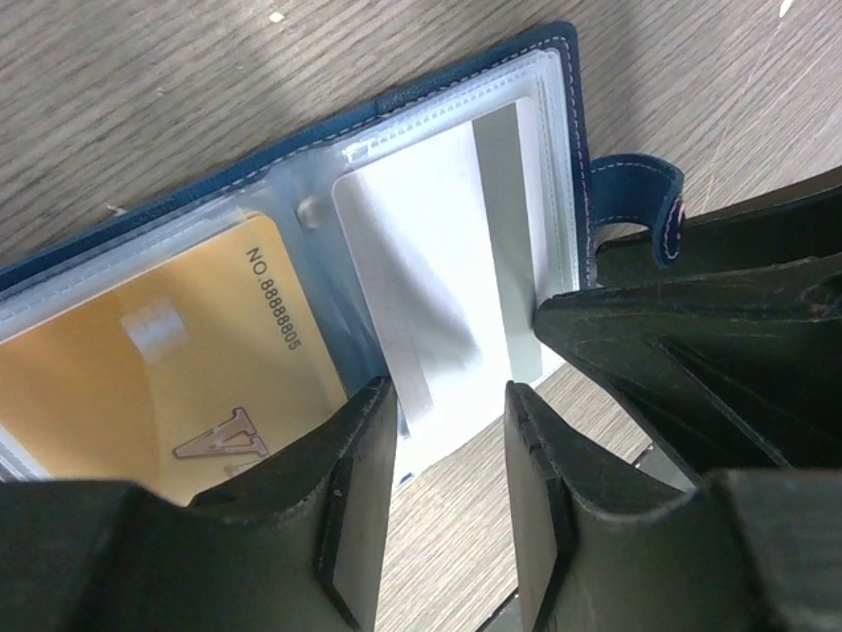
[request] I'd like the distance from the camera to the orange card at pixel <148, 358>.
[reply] The depth is 11.0 centimetres.
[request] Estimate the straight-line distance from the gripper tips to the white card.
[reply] Around 3.0 centimetres to the white card.
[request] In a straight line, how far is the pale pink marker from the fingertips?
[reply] I'd need a view that shows the pale pink marker, and this one doesn't.
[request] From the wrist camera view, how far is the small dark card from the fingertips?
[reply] I can't tell, because I don't see any small dark card.
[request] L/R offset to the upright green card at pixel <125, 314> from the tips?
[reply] I can't spot any upright green card.
